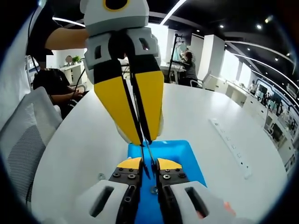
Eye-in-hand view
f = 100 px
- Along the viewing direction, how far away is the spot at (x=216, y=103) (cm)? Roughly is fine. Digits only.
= 54
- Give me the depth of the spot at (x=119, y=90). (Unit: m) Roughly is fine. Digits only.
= 0.06
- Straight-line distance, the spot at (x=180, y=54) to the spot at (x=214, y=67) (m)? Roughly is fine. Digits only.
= 2.59
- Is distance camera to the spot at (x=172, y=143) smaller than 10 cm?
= no
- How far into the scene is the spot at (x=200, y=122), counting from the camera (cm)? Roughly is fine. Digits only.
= 34
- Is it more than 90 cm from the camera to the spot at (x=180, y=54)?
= yes
